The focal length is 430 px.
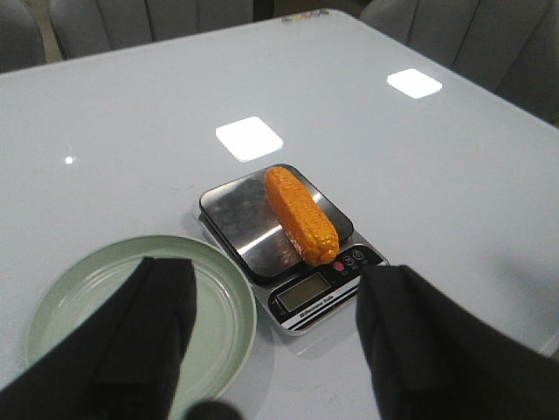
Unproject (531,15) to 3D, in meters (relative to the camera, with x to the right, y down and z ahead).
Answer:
(0.560, -0.390, 0.962)

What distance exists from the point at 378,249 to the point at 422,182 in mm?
154

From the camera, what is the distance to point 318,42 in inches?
35.96

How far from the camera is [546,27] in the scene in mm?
943

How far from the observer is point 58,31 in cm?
90.0

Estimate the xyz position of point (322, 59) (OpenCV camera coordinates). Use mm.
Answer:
(85, -264, 862)

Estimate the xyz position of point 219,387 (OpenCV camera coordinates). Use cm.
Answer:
(-5.0, 16.2, 35.7)

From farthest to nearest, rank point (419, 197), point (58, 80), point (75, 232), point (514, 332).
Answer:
point (58, 80) → point (419, 197) → point (75, 232) → point (514, 332)

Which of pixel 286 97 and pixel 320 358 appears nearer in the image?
pixel 320 358

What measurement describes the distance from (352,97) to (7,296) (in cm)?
58.8

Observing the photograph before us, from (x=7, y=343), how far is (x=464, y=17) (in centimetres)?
113.1

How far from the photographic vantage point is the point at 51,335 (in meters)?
0.378

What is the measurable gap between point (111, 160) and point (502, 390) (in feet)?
1.909

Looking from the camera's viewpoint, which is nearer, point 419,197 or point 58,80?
point 419,197

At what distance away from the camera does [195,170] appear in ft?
1.909

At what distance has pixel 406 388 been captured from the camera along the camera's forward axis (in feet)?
0.257

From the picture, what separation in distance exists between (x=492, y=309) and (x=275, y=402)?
0.255 m

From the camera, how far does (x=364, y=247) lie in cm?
47.9

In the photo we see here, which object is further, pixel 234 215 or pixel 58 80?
pixel 58 80

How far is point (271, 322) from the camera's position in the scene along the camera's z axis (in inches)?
16.55

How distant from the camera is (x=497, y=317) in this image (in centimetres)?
45.7

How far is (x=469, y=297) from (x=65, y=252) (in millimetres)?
440

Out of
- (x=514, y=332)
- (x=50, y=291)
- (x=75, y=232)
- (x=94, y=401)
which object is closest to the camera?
(x=94, y=401)
